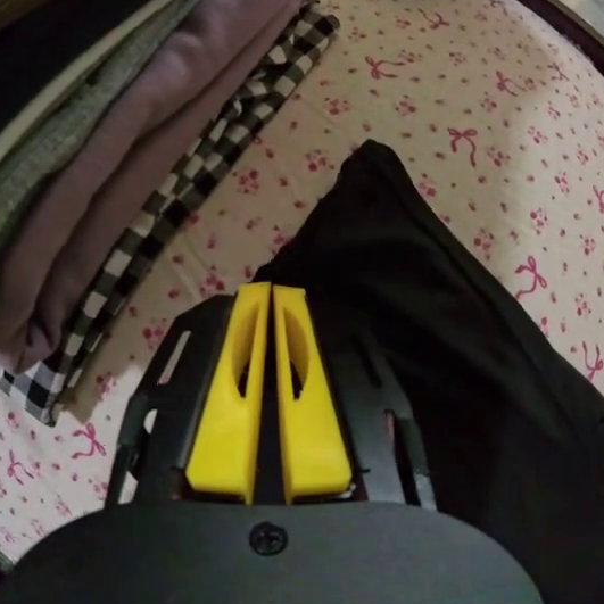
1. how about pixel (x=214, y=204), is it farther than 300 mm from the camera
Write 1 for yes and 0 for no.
0
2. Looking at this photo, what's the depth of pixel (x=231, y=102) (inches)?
approx. 7.3 in
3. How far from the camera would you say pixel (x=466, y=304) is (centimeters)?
approx. 21.3 cm
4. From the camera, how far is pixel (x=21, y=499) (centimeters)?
approx. 19.8 cm
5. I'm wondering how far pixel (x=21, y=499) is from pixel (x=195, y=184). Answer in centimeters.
approx. 34.1 cm
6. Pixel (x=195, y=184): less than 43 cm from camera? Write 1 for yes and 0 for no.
1
